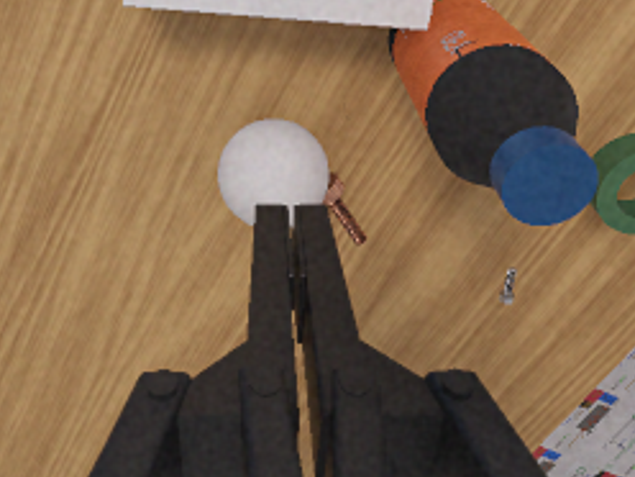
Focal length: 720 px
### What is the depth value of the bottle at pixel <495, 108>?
25.0 centimeters, roughly.

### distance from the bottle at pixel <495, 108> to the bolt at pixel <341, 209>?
I'd say 15.8 centimeters.

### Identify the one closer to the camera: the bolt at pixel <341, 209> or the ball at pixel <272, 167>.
It's the ball.

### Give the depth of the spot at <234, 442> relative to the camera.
That's 11.1 centimeters.

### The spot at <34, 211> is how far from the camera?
About 39.9 centimeters from the camera.

